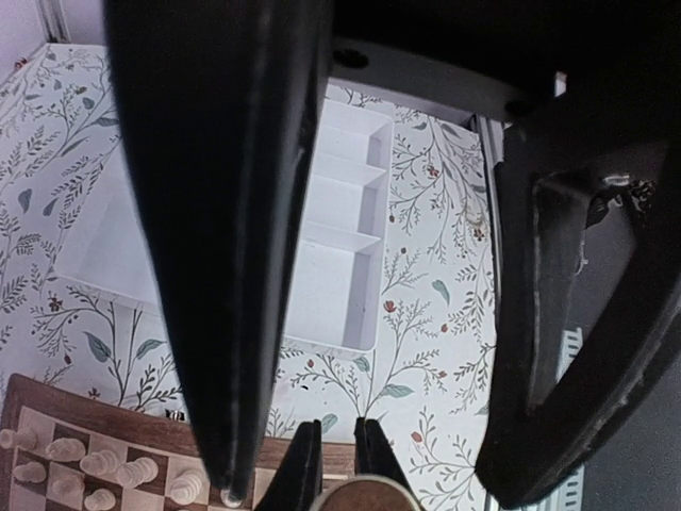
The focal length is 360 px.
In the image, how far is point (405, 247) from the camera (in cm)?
35.3

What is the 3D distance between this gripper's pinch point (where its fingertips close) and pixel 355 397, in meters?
0.195

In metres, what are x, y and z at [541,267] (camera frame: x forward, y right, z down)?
(0.062, 0.039, 0.003)

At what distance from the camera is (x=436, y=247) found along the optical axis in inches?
14.24

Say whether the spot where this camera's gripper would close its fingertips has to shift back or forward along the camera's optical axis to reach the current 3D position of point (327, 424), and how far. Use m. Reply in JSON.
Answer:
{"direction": "forward", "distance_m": 0.167}

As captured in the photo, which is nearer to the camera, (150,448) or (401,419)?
(150,448)

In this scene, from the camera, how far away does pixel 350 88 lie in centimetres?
45.8

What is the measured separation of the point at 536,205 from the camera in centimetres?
6.6

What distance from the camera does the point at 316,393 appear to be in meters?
0.271

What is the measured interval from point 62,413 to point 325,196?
30.4 cm

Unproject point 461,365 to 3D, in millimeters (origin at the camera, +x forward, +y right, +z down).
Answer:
(308, 113, 105)

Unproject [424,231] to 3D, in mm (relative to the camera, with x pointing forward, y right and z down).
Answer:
(368, 90, -20)

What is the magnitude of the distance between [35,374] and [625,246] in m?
0.755

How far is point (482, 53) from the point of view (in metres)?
0.064

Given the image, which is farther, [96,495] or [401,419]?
[401,419]

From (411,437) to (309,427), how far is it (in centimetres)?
22.4

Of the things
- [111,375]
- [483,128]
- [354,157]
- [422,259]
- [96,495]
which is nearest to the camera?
[96,495]

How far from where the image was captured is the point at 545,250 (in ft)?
0.207

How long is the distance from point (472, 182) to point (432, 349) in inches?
8.73

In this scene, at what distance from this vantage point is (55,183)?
0.967 feet

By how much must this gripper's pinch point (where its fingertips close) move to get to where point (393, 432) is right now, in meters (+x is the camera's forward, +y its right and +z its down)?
(0.174, 0.045, 0.097)

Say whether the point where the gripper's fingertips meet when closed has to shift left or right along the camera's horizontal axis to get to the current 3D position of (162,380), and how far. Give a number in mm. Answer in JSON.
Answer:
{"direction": "left", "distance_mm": 136}

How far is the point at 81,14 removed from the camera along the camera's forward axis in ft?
1.331

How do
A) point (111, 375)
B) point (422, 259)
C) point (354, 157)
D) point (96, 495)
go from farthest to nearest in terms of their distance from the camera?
point (354, 157) > point (422, 259) > point (111, 375) > point (96, 495)

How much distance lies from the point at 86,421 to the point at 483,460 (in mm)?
261

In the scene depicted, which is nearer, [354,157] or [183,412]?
[183,412]

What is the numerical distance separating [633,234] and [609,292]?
177 mm
